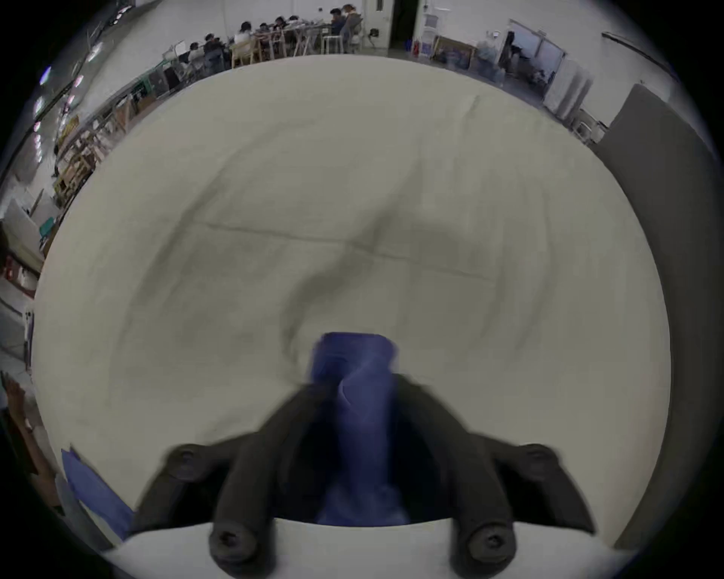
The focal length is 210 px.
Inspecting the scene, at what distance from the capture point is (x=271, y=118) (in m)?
0.205

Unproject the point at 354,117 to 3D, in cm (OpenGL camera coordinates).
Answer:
(-0.9, 21.8, -21.4)

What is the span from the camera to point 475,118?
8.78 inches

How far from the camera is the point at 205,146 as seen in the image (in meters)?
0.199

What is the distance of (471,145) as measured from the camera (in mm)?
218

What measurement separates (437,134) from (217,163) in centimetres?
28.9

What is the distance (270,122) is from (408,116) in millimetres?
180

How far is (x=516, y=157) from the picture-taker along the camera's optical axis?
0.733ft

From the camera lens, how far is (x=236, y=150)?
0.683 feet

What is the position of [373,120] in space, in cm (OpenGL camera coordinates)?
(1.5, 21.4, -21.6)

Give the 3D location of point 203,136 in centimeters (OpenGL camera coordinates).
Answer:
(-22.8, 22.1, -19.8)

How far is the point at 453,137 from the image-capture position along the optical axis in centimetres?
21.8

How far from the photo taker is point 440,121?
218 millimetres

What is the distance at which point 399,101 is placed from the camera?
21.8cm
